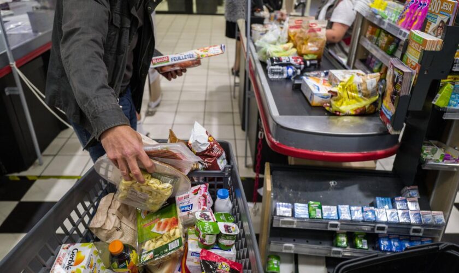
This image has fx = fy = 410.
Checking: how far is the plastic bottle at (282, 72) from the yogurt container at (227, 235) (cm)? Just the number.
109.8
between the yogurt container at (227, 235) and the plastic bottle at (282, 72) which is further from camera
plastic bottle
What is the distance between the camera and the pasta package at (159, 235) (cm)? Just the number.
112.5
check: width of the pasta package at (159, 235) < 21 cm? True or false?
True
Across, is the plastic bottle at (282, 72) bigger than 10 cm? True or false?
False
